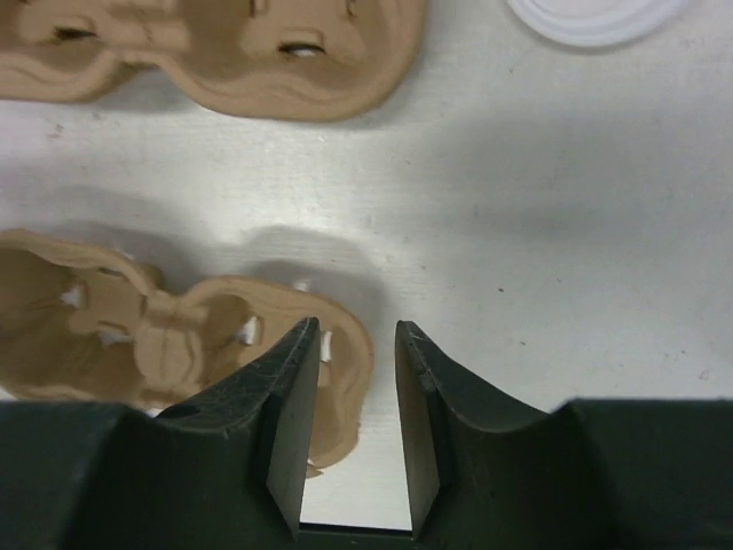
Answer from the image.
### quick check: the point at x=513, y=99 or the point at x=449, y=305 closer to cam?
The point at x=513, y=99.

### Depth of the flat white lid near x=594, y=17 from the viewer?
195 mm.

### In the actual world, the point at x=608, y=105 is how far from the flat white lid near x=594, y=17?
39 mm.

